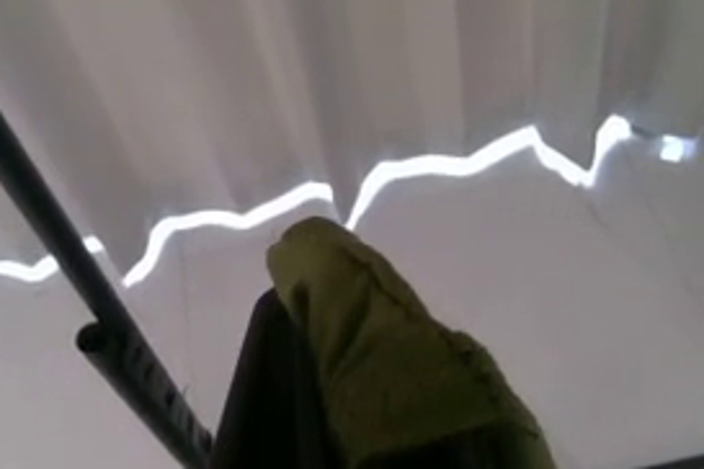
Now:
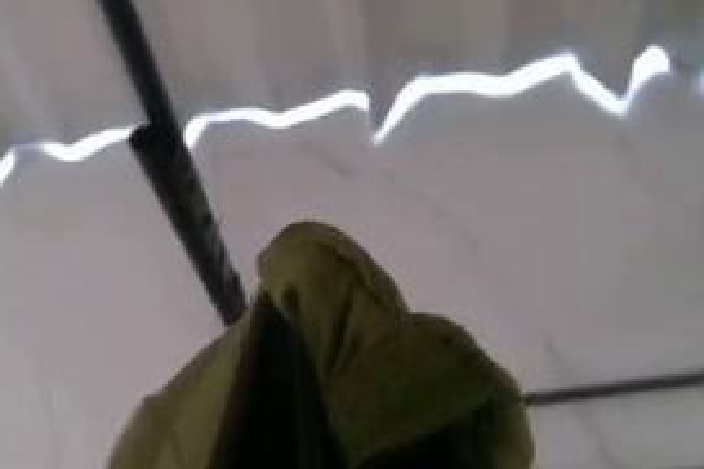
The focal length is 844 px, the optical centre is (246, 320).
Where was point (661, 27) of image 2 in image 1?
[620, 96]
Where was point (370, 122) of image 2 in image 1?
[336, 213]
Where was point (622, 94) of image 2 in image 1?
[588, 166]
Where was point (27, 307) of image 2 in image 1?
[0, 436]
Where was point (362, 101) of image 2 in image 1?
[326, 193]
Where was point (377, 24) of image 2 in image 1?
[333, 121]
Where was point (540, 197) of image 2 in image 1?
[516, 279]
